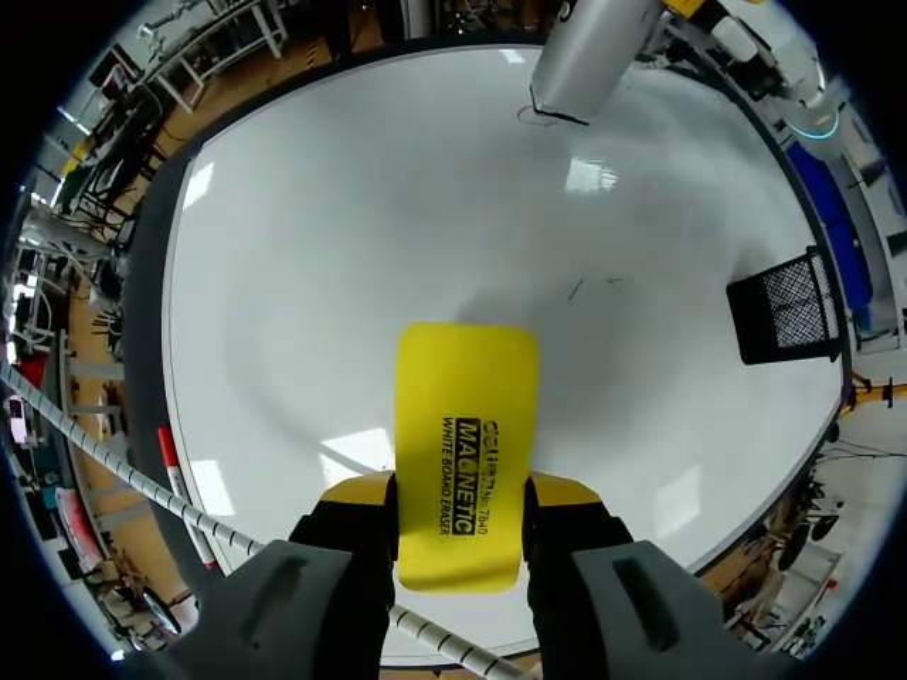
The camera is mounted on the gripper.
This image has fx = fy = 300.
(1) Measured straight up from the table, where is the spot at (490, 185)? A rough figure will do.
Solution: 0 in.
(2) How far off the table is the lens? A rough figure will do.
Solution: 7 in.
